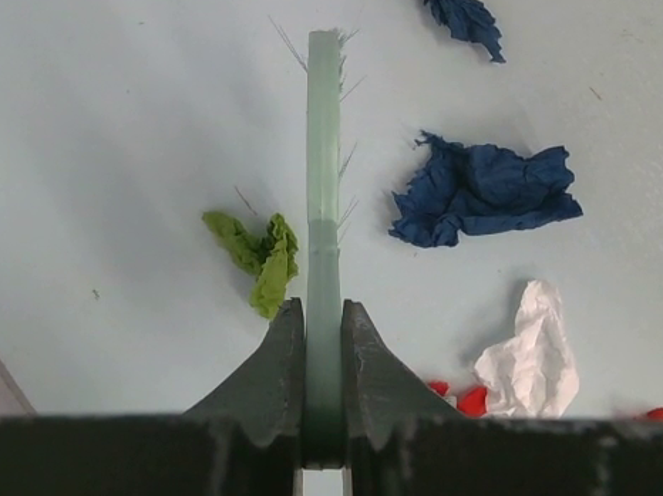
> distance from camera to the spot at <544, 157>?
33.0 cm
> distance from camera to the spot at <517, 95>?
35.1 cm
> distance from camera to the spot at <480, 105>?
35.6 cm
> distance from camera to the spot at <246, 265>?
38.4 cm
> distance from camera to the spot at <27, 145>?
41.4 cm
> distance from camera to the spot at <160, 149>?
39.7 cm
